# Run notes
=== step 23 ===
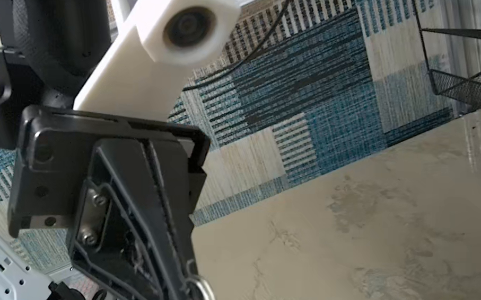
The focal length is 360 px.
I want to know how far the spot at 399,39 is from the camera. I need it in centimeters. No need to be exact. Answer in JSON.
{"answer_cm": 75}

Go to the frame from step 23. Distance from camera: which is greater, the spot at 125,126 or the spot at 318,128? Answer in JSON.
{"answer": "spot at 318,128"}

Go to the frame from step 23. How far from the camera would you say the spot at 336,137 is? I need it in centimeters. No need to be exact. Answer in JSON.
{"answer_cm": 80}

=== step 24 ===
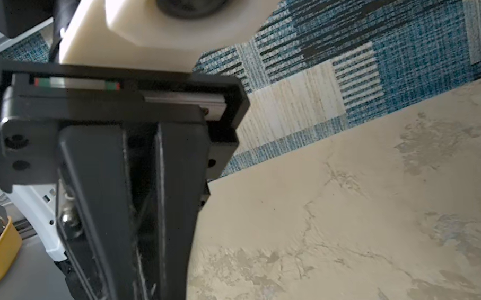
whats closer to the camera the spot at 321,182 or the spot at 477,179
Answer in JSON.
{"answer": "spot at 477,179"}

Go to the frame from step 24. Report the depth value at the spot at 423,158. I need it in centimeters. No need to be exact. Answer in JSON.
{"answer_cm": 56}

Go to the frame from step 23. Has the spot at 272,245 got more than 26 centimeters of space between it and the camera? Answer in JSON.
{"answer": true}

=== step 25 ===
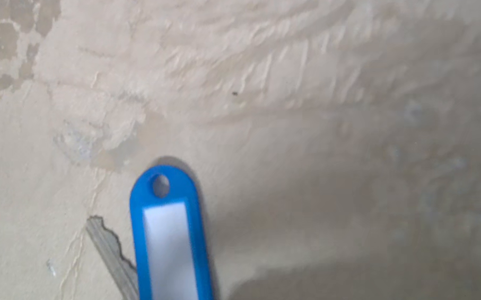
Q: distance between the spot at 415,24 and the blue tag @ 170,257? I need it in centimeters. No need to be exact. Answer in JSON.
{"answer_cm": 8}

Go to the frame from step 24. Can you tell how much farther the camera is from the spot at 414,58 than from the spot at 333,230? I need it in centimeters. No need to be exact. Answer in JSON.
{"answer_cm": 20}

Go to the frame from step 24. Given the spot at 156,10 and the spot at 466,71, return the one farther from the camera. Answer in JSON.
{"answer": "spot at 466,71"}

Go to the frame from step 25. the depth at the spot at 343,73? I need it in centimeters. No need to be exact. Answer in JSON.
{"answer_cm": 9}

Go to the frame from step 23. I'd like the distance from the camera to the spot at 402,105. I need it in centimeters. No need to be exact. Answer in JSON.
{"answer_cm": 81}

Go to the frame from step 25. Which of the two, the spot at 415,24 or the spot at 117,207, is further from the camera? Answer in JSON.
{"answer": "spot at 117,207"}

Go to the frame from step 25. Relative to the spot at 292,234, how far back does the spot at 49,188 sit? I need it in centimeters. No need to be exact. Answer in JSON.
{"answer_cm": 3}

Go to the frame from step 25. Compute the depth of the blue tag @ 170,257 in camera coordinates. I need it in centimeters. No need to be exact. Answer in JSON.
{"answer_cm": 10}

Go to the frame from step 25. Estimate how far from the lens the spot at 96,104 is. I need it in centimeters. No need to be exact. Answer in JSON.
{"answer_cm": 12}

